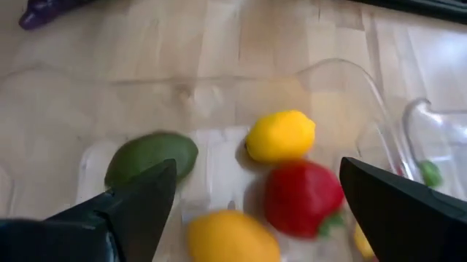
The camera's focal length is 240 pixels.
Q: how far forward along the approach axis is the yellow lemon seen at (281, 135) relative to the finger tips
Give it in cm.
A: About 10.1 cm, forward only.
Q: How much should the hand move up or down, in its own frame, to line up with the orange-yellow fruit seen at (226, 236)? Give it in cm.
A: Go 7.8 cm down.
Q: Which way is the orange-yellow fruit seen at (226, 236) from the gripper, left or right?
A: The orange-yellow fruit seen at (226, 236)? left.
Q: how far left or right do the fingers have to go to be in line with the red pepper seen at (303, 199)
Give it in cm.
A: Roughly 4.3 cm right.
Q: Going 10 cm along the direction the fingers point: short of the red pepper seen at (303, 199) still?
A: no
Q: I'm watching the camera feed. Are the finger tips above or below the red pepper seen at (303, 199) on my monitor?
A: The finger tips appear above the red pepper seen at (303, 199) in the image.
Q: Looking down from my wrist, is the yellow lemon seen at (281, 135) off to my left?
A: no
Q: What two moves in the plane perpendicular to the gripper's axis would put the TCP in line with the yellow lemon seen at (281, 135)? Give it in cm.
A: It's 3.2 cm right and 2.2 cm down.
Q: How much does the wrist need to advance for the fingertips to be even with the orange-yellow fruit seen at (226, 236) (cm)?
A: The orange-yellow fruit seen at (226, 236): 4.1 cm.
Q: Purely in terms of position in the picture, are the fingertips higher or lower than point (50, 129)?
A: The fingertips are lower in the picture.
